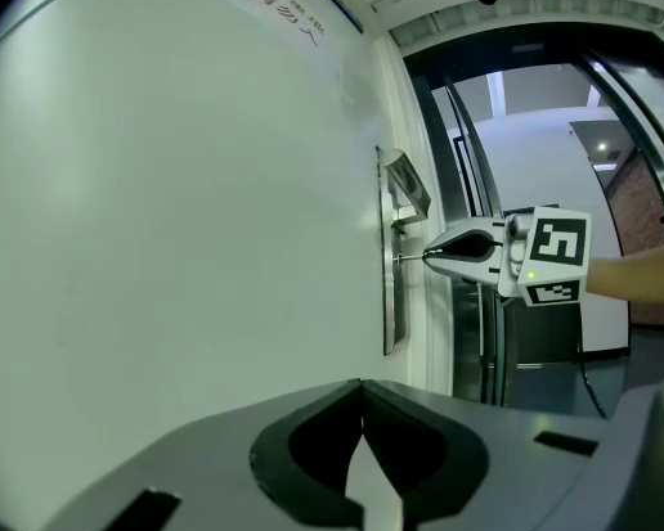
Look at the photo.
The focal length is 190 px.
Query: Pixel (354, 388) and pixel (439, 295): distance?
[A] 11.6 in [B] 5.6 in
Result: [A]
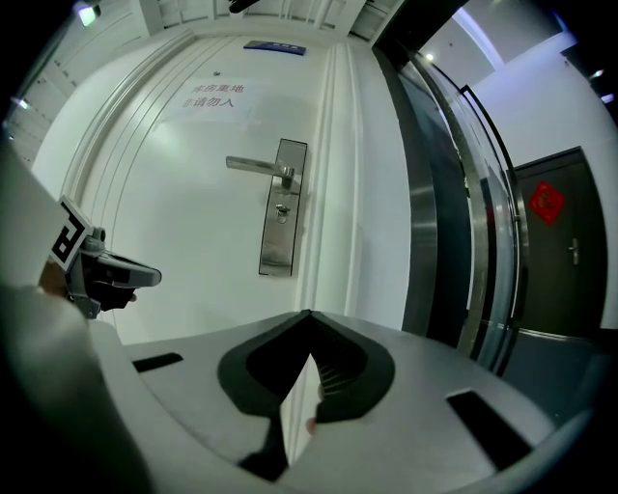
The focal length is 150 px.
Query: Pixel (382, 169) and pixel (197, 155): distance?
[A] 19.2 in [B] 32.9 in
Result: [A]
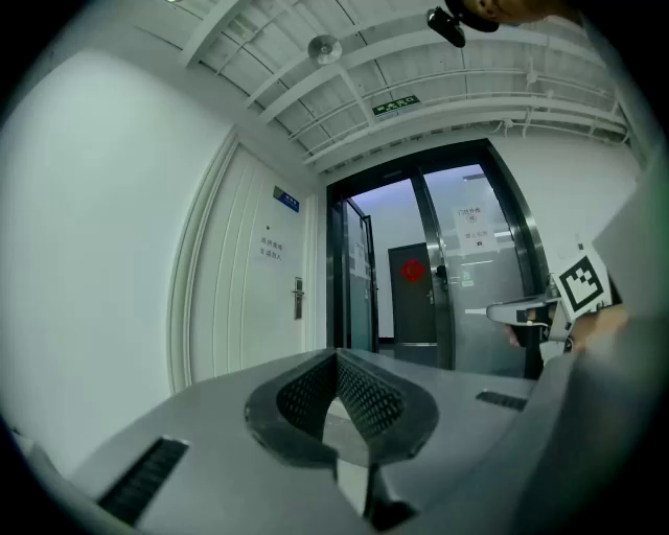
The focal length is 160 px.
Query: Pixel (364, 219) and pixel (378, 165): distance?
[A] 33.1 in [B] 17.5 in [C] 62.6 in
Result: [A]
